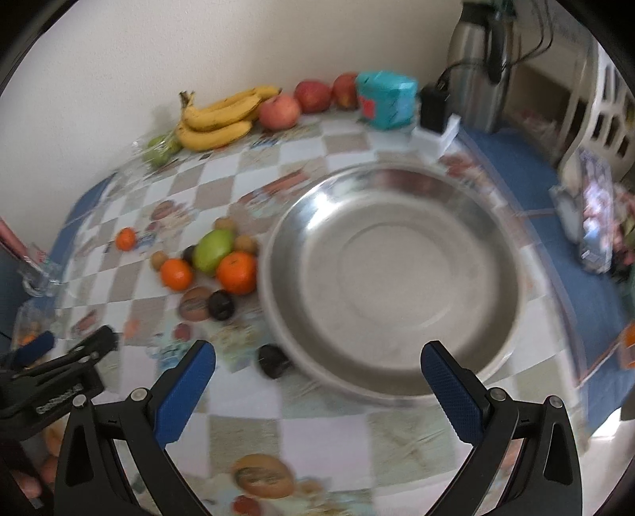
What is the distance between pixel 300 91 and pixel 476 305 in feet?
1.459

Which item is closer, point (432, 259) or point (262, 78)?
point (432, 259)

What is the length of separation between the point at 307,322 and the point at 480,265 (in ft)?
0.562

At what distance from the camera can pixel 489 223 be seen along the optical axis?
0.192 m

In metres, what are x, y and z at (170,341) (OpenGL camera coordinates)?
(-0.149, -0.070, -0.209)

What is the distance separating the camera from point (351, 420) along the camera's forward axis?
156 mm

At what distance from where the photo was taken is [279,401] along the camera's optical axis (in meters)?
0.171

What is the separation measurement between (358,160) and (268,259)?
19.4 cm

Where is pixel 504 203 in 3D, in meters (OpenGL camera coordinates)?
(0.237, 0.087, -0.230)

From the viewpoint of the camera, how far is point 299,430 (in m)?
0.157

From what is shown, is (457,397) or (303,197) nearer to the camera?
(457,397)

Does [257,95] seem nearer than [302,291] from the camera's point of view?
No

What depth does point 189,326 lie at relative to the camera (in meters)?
0.215

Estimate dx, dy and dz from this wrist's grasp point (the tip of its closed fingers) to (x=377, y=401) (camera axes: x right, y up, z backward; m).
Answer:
(0.037, -0.043, -0.004)

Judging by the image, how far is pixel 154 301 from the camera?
23.8 centimetres

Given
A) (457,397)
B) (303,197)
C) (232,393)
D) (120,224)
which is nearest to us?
(457,397)

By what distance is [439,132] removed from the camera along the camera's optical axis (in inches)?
10.38

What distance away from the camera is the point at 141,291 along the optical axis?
25.0 centimetres

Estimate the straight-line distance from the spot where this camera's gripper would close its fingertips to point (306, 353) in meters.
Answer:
0.037

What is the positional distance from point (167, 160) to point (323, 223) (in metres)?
0.410

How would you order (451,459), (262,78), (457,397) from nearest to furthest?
1. (457,397)
2. (451,459)
3. (262,78)

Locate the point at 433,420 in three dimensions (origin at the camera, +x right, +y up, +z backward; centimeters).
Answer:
(8.8, -11.1, -14.4)

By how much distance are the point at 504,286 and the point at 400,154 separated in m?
0.224

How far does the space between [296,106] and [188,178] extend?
0.722ft

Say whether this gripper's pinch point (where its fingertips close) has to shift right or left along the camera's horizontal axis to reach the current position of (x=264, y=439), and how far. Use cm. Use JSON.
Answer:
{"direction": "left", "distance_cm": 4.2}

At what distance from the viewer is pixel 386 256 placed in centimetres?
22.1

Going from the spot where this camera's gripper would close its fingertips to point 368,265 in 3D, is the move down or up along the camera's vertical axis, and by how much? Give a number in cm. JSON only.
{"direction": "up", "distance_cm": 4.4}
